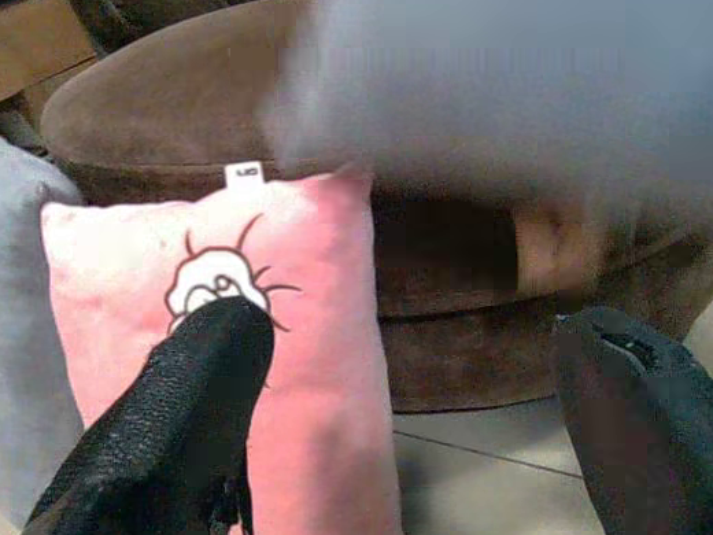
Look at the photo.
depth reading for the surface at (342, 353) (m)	0.371
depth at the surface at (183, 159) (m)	0.450
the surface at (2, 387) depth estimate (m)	0.528
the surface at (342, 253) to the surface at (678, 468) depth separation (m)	0.293
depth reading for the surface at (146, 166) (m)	0.475
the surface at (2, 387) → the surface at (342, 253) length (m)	0.385
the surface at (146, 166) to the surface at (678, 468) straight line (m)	0.475
